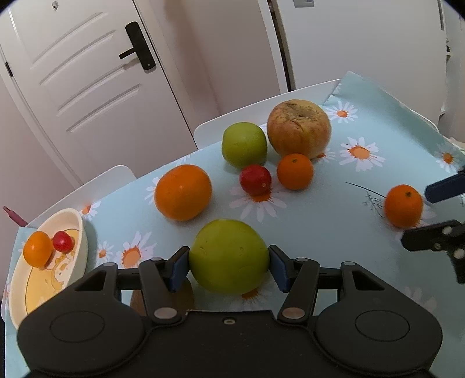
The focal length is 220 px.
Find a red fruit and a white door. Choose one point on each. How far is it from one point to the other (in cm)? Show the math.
Red fruit: at (256, 179), depth ≈ 20.7 cm
White door: at (87, 73), depth ≈ 76.3 cm
Gap across the image ≈ 96.0 cm
Depth gap = 76.3 - 20.7 = 55.6 cm
Total distance = √(gap across the image² + depth gap²) = √(96.0² + 55.6²) = 110.9 cm
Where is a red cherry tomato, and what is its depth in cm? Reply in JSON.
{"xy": [62, 241], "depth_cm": 22.7}
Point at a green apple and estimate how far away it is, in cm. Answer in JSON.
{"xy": [229, 255], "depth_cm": 12.3}
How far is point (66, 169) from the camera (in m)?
1.028
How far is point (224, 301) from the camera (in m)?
0.155
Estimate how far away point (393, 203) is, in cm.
14.1
